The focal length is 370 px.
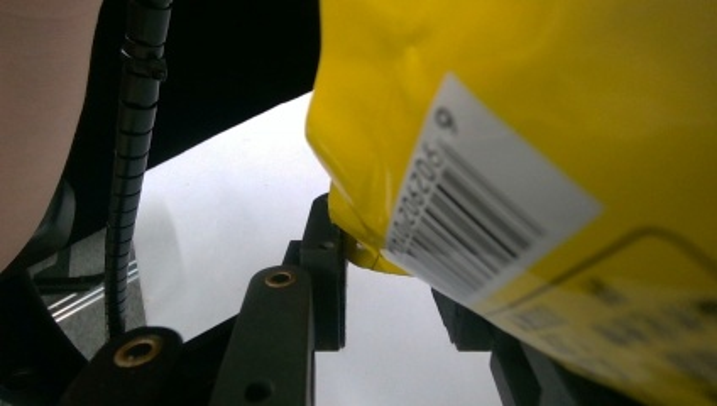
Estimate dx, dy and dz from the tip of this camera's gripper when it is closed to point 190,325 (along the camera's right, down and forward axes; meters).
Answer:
(-0.124, 0.078, 0.138)

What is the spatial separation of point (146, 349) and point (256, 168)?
29.3 cm

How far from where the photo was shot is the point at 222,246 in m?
0.291

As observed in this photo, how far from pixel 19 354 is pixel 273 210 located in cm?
22.4

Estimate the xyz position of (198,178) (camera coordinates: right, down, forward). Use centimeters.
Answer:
(-15.2, -2.3, 35.0)

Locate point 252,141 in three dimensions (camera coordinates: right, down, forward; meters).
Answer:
(-0.106, -0.062, 0.370)

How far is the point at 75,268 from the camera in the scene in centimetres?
117.5

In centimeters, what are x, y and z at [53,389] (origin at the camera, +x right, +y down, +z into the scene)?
(-24.5, 15.1, 29.5)

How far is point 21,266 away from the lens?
232 millimetres

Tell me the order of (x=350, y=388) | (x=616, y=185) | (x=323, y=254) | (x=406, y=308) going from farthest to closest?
1. (x=406, y=308)
2. (x=350, y=388)
3. (x=323, y=254)
4. (x=616, y=185)

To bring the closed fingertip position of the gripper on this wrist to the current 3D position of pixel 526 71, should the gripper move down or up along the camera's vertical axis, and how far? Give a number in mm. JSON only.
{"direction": "up", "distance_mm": 21}

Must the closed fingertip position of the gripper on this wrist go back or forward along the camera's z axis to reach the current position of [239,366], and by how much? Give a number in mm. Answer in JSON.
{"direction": "back", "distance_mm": 58}

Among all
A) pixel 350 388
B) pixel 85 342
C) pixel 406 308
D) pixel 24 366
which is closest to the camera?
pixel 350 388

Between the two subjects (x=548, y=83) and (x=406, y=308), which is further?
(x=406, y=308)

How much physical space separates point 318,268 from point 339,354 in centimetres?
15.4

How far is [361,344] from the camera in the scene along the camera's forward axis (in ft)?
0.719

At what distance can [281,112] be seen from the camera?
39.3cm

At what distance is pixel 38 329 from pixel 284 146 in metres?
0.253

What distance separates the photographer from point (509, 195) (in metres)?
0.047

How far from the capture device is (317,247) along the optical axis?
0.285 feet

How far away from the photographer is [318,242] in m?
0.089

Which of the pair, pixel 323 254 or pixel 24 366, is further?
pixel 24 366

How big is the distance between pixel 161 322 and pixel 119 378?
236 millimetres

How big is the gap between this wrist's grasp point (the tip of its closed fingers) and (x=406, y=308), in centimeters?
13.1

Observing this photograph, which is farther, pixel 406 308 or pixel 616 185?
pixel 406 308

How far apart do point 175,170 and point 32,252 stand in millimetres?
152

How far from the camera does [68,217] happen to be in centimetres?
25.1
